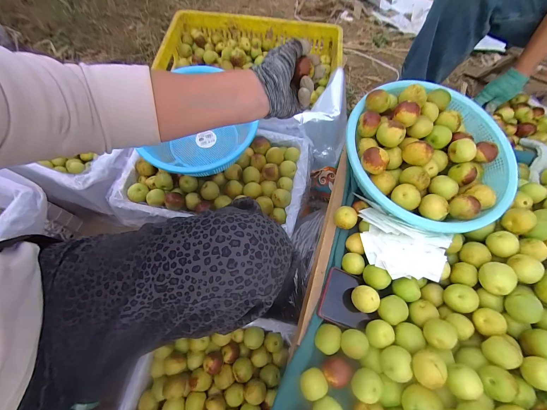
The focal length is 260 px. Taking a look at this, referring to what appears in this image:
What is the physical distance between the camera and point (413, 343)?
33.8 centimetres

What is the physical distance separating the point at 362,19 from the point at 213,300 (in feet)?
5.033

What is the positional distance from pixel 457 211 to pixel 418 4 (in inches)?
66.94

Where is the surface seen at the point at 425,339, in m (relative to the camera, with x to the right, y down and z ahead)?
(0.198, 0.175, 0.339)

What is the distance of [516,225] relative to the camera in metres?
0.371

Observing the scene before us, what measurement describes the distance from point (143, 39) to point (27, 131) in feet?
3.660

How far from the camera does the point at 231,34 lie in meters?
0.874

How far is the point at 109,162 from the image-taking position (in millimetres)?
627

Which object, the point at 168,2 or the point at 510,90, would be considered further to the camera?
the point at 168,2

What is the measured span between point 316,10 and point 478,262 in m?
1.414

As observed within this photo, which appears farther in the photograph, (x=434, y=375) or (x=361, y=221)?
(x=361, y=221)

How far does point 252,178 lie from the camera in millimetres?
622

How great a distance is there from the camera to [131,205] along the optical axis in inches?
23.13

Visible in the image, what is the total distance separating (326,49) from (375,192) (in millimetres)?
676

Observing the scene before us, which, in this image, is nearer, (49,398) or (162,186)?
(49,398)

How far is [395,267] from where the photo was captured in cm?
36.7

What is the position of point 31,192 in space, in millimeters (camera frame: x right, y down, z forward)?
(-546, -27, 587)

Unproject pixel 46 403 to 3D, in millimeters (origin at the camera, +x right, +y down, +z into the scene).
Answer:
(-284, 248, 326)

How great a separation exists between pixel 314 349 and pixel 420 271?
0.181 meters

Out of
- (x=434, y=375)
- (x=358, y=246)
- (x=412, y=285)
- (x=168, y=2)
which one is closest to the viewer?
(x=434, y=375)

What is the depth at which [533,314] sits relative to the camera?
1.066 feet

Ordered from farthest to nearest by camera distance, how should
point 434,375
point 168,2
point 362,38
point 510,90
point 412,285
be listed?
point 362,38 → point 168,2 → point 510,90 → point 412,285 → point 434,375

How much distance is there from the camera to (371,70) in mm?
1113
